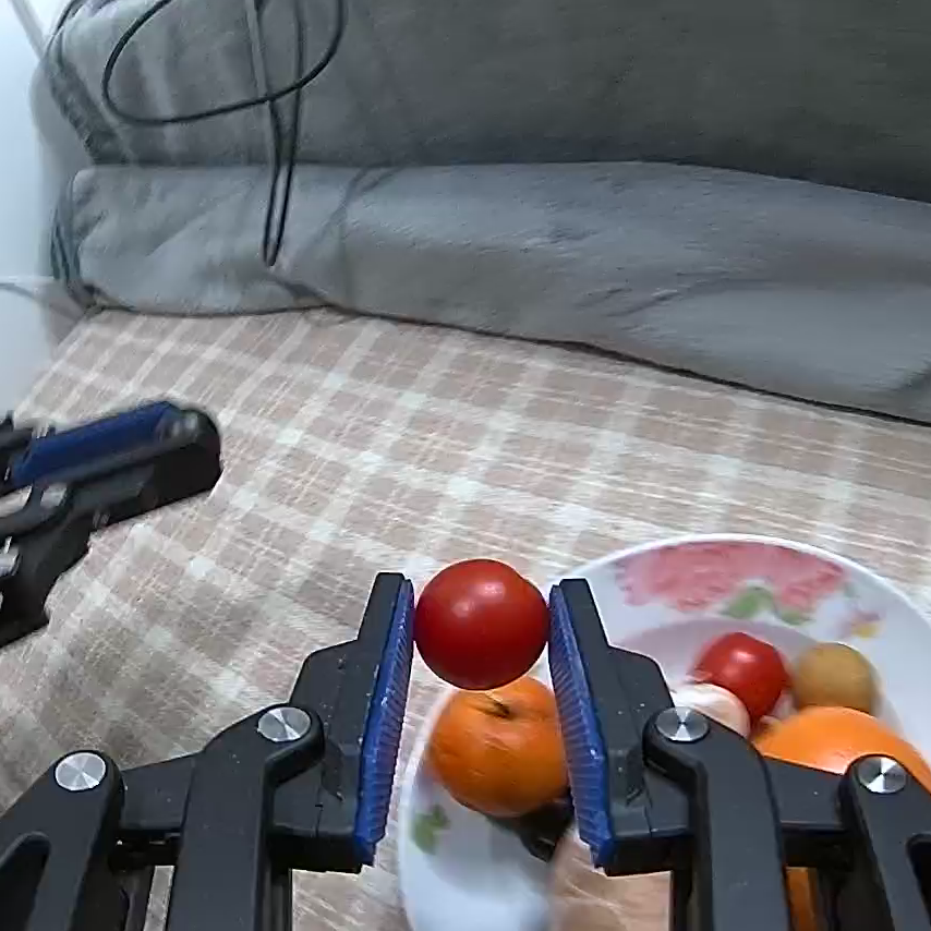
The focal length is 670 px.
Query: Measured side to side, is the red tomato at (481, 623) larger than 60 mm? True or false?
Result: False.
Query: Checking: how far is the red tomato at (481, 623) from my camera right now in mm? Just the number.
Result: 120
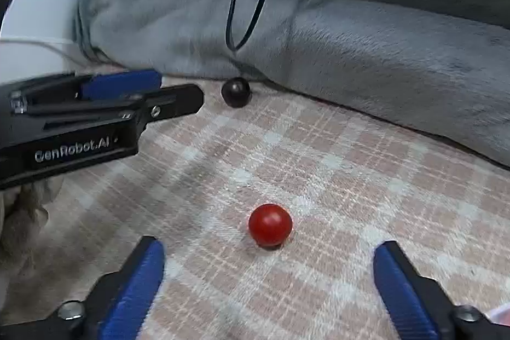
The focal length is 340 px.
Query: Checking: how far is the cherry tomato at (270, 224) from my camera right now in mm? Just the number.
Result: 188
